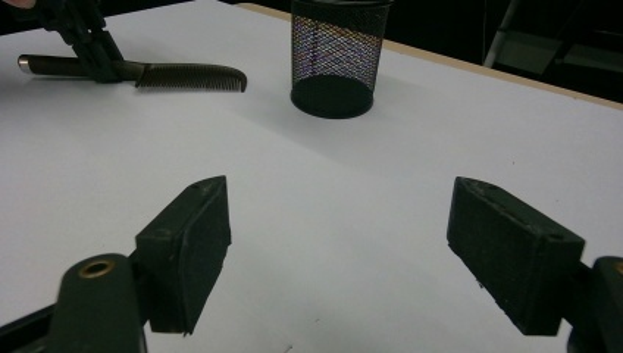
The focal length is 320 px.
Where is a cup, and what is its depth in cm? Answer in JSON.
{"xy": [338, 25], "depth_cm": 24.0}
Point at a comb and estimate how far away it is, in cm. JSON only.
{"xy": [187, 77], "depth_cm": 33.0}
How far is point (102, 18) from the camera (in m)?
0.311
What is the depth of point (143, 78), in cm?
31.9
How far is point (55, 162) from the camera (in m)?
0.231
